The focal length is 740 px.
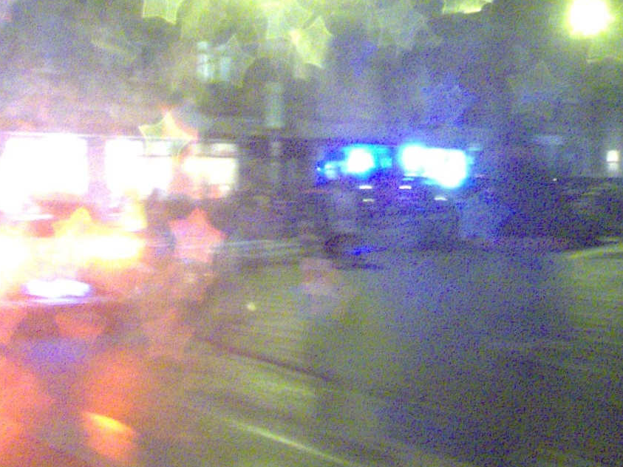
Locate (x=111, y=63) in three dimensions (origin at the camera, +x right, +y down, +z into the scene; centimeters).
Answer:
(-725, -593, 2568)

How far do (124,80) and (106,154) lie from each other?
2864 mm

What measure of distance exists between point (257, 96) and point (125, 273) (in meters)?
25.4

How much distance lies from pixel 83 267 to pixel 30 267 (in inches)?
18.8

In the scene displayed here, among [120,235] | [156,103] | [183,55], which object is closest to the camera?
[120,235]

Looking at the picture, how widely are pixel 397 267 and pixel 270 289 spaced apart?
3922 millimetres

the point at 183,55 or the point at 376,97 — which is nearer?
the point at 183,55

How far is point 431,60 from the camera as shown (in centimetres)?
4208

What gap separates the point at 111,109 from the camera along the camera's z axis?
25.7 m

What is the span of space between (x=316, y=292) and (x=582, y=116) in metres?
52.8

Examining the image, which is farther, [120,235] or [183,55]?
[183,55]

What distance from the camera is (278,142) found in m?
29.8

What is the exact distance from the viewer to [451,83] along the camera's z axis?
4395 centimetres

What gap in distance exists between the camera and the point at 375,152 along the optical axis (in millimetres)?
36548

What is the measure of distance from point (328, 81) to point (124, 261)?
29.6 metres

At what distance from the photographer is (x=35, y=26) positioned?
23.7 metres

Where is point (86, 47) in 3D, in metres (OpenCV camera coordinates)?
(-7.93, -6.35, 24.91)

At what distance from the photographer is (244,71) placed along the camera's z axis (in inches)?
1219

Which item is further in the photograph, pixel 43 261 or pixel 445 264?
pixel 445 264

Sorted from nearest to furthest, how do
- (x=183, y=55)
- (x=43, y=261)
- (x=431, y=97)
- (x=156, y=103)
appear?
1. (x=43, y=261)
2. (x=183, y=55)
3. (x=156, y=103)
4. (x=431, y=97)

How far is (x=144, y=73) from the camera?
1091 inches

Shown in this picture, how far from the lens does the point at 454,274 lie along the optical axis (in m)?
11.9

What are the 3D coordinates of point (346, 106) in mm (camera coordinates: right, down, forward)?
(1704, -6049, 36142)
